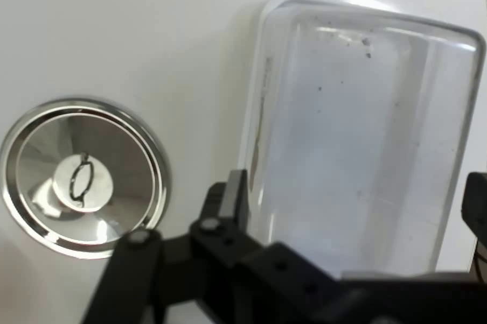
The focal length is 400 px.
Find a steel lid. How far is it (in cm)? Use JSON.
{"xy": [84, 175], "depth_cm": 23.7}
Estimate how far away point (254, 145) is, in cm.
23.5
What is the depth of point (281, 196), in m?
0.242
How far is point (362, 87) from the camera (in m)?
0.228
